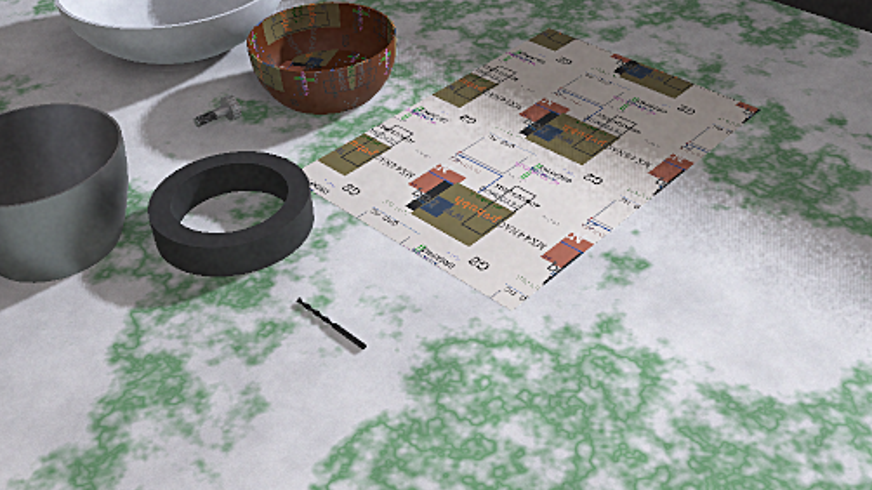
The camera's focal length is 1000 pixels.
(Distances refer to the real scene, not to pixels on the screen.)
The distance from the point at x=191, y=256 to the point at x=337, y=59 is 26.5 cm.
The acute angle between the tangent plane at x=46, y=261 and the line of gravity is 17 degrees.
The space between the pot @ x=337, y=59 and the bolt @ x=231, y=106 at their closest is 2.3 cm.
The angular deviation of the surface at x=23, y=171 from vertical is 15 degrees.
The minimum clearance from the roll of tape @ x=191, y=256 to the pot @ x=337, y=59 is 7.4 cm.
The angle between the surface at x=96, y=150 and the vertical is 11 degrees.
